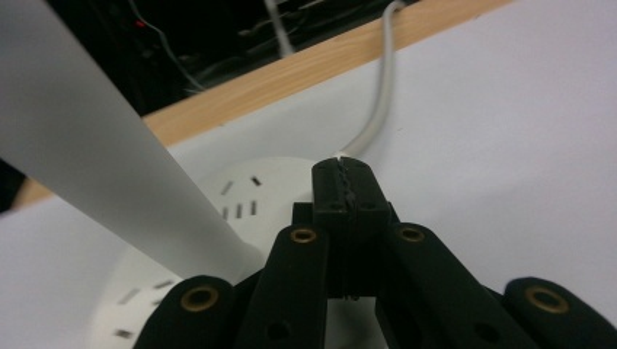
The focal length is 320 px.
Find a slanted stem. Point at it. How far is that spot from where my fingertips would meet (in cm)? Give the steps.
Where the fingertips would meet: pixel (335, 195), depth: about 11.4 cm
Slanted stem: pixel (109, 159), depth: about 6.2 cm
Ahead = object depth - fingertip depth = 6.2 - 11.4 = -5.2 cm
Right of the fingertips: about -4.9 cm
Down from the fingertips: about -1.1 cm
Straight-line distance = sqrt(ahead^2 + right^2 + down^2) = sqrt((-5.2)^2 + (-4.9)^2 + (-1.1)^2) = 7.2 cm
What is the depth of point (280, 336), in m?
0.048
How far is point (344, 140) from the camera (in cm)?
18.3
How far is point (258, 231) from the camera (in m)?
0.122
